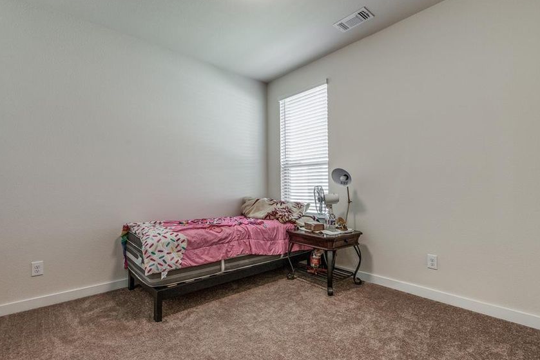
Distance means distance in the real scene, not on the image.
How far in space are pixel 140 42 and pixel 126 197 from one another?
5.56 ft

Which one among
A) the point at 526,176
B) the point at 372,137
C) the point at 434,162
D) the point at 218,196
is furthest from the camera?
the point at 218,196

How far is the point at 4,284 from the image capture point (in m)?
2.24

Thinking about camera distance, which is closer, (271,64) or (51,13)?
(51,13)

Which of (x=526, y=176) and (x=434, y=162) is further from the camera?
(x=434, y=162)

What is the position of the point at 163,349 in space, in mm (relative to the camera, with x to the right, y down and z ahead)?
(-660, 1056, 1699)

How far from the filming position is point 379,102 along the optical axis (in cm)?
284

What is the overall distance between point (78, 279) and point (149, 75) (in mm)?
2194

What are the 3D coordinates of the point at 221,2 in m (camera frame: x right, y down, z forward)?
(-0.42, -1.56, 2.44)

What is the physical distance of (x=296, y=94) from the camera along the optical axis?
148 inches

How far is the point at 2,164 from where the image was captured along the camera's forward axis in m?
2.28

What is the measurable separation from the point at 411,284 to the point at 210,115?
9.82ft

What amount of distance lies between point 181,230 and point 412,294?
86.2 inches

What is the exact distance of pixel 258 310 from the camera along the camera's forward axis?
2.23 metres

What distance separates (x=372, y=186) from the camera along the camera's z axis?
2.89 meters

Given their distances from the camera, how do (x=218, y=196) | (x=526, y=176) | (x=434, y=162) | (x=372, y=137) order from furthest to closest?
(x=218, y=196)
(x=372, y=137)
(x=434, y=162)
(x=526, y=176)

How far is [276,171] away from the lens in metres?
4.08

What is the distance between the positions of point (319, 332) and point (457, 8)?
2855 mm

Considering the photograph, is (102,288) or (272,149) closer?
(102,288)

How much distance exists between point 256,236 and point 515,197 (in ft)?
7.06

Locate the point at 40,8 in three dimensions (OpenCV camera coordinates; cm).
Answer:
(-202, -151, 249)

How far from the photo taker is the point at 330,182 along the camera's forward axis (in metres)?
3.29

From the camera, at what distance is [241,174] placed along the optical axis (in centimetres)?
389
